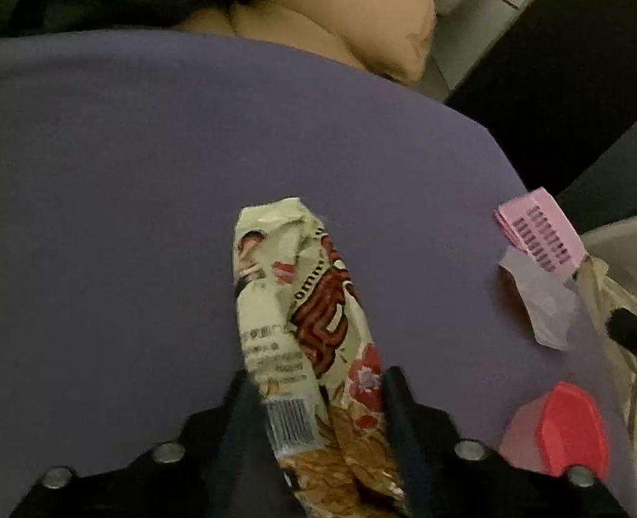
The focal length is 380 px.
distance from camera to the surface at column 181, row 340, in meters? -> I'd say 0.136 m.
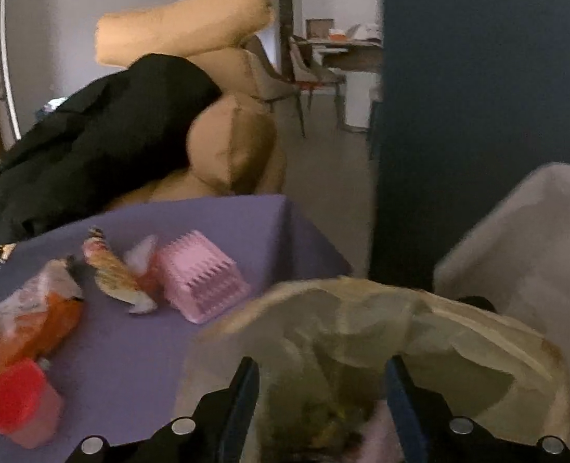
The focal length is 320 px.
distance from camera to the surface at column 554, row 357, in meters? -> I'd say 0.141 m.
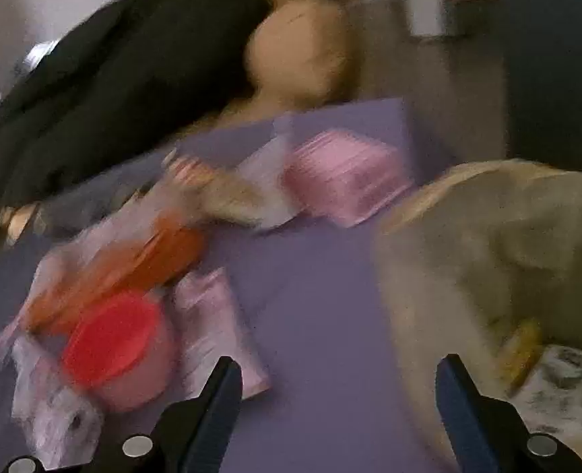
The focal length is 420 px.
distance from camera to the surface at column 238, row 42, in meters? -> I'd say 0.673 m.
